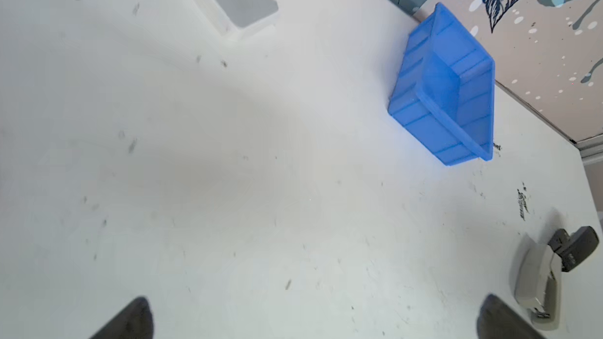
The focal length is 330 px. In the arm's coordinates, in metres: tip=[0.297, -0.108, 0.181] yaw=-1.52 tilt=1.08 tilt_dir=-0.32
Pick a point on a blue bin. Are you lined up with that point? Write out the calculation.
Blue bin: pixel (441, 118)
Going straight down, the gripper lands at: (171, 312)
Offset right in the image ≈ 0.253 m
Offset up in the image ≈ 0.188 m
Image right, in the arm's axes = (cos(yaw), sin(yaw)) = (cos(-1.52), sin(-1.52)) = (0.051, -0.999)
Image up, in the arm's axes = (-sin(yaw), cos(yaw)) = (0.999, 0.051)
Move = offset right * image right + offset up * image up = 0.253 * (0.051, -0.999) + 0.188 * (0.999, 0.051) = (0.201, -0.243) m
New position = tip + move = (0.297, -0.108) + (0.201, -0.243) = (0.498, -0.351) m
Distance to move = sqrt(0.201^2 + (-0.243)^2) = 0.315 m
Lined up (within 0.02 m)? 0.315 >= 0.02, so no
